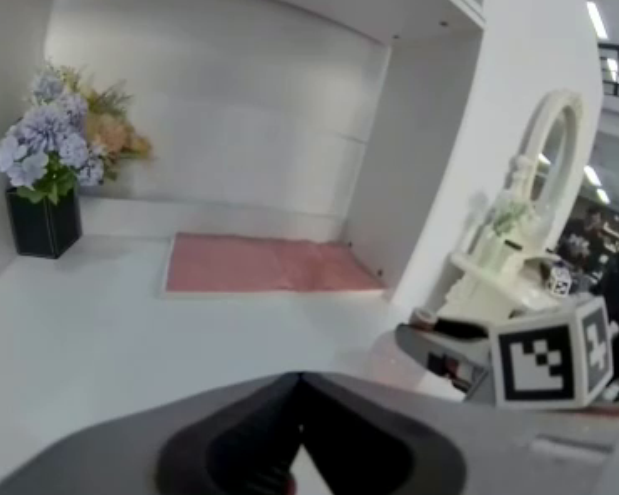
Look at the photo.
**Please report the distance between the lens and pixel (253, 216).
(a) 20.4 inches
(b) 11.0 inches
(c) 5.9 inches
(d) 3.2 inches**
a

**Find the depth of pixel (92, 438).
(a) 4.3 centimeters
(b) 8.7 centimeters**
a

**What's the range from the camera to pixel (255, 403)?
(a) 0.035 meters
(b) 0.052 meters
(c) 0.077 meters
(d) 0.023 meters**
c

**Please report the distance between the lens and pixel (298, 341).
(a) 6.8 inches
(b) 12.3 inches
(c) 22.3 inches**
b

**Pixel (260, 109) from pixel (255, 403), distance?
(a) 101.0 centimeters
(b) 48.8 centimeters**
b

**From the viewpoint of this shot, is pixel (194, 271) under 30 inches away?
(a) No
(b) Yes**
b

